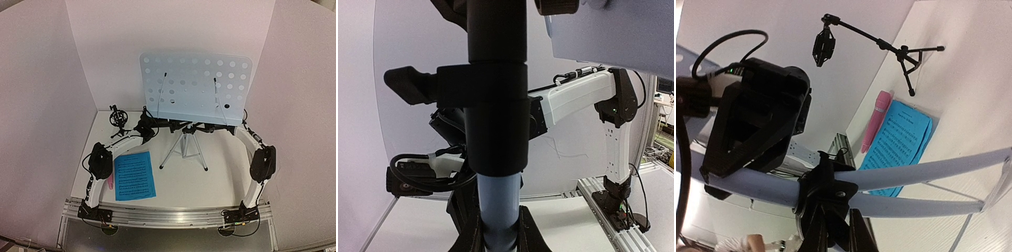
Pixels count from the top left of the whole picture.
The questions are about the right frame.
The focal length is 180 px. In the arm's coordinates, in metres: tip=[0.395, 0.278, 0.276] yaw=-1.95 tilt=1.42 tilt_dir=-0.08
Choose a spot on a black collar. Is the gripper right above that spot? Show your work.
Black collar: pixel (825, 191)
Spot straight below the gripper: (839, 218)
Gap right in the picture ≈ -0.001 m
Gap up in the picture ≈ 0.016 m
Picture right, in the arm's axes = (cos(yaw), sin(yaw)) = (cos(-1.95), sin(-1.95)) = (-0.370, -0.929)
Picture up, in the arm's axes = (-sin(yaw), cos(yaw)) = (0.929, -0.370)
Move = gap right · picture right + gap up · picture up = -0.001 · (-0.370, -0.929) + 0.016 · (0.929, -0.370) = (0.015, -0.005) m
New position = tip + move = (0.395, 0.278) + (0.015, -0.005) = (0.410, 0.273) m
Length of the move = √(0.015² + (-0.005)²) = 0.016 m
Lined up (within 0.02 m)? 0.016 < 0.02, so yes
